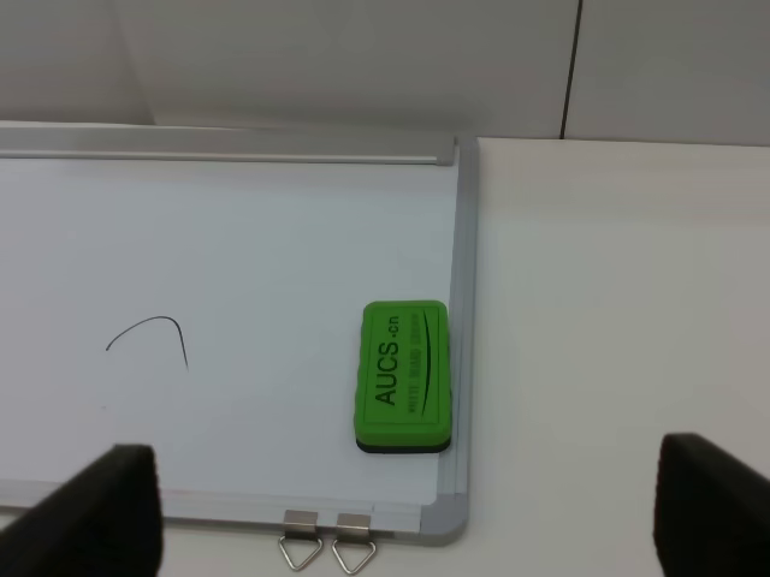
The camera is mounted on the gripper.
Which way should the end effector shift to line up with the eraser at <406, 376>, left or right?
Right, that's it.
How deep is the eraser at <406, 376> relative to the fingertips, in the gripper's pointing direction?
It's 12.1 in.
